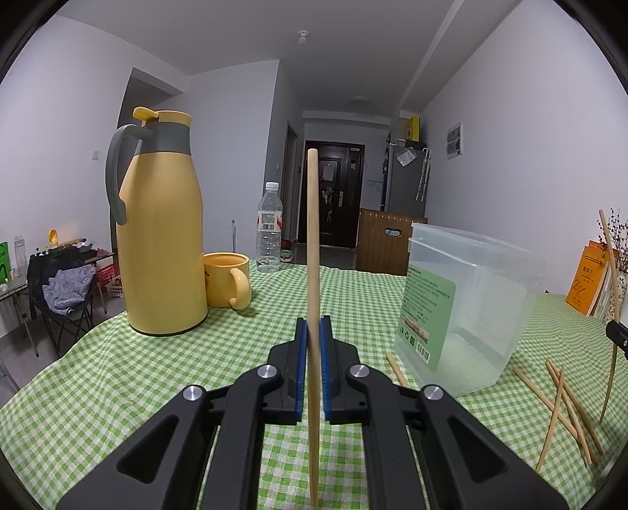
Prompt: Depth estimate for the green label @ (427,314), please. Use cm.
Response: The depth is 24 cm.

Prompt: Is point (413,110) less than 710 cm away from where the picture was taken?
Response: Yes

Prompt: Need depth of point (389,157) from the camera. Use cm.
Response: It's about 283 cm away.

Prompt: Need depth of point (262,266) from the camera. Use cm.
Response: It's 62 cm away.

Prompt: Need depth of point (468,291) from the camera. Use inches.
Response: 7 in or so.

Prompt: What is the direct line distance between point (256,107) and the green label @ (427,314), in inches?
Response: It's about 117 in.

